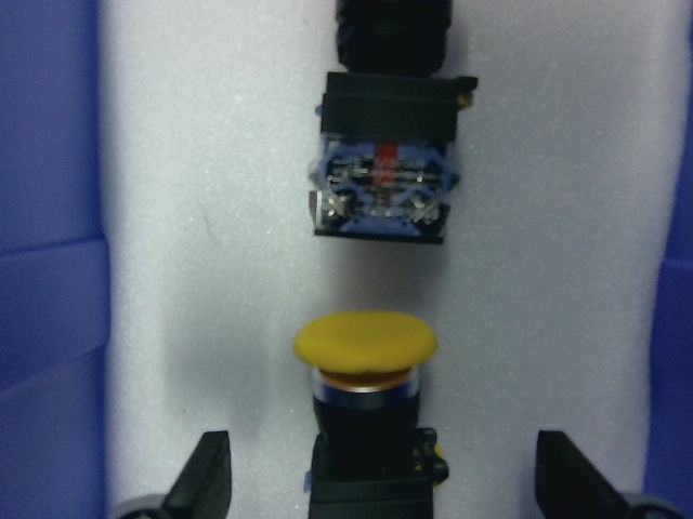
**Tell me which of the white foam liner located at (195, 216) and the yellow button located at (366, 344) is more distant from the lens.**
white foam liner

**Tell me which of the surface at (81, 331) and the surface at (315, 229) is more distant from the lens.**
surface at (81, 331)

**How far into the scene is the surface at (434, 324), counting from the camera in metres? Just the number.**
0.157

**What's the distance to the surface at (658, 136) from the camera position in metres? Just the number.**
0.148

**I'd like to know the distance between the yellow button located at (366, 344) and the white foam liner located at (195, 216). (Unit: metres) Just the number.**
0.066

**Determine the distance from the surface at (81, 331) to the surface at (523, 38). (Unit: metres) Just the number.**
0.154

